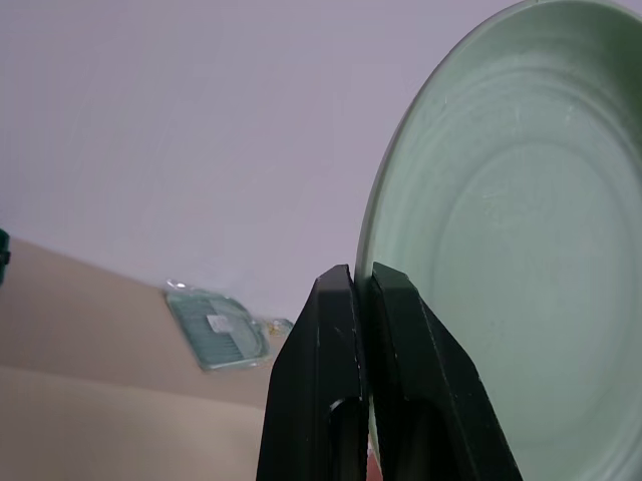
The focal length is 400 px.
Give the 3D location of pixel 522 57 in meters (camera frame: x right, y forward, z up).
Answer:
(0.064, 0.124, 0.060)

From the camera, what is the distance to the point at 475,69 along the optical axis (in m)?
0.117

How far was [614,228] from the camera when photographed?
0.522 ft

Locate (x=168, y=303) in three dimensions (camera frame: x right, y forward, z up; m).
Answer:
(-0.214, 0.546, -0.080)

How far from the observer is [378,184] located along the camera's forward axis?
10.1cm

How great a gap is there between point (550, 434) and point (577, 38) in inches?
5.53

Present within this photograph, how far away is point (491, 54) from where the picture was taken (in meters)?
0.117

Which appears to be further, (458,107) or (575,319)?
(575,319)

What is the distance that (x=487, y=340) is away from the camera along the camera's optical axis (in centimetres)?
12.9

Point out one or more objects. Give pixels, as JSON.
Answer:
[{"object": "clear handle", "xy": [216, 332]}]

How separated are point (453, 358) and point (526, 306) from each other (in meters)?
0.085

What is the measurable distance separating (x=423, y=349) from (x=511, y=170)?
3.60 inches

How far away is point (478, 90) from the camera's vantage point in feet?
0.398

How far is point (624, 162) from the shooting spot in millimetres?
159

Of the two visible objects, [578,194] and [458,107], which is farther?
[578,194]

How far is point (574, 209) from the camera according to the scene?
14.7cm

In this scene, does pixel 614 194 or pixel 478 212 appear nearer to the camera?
pixel 478 212

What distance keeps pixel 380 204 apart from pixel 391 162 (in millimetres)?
12
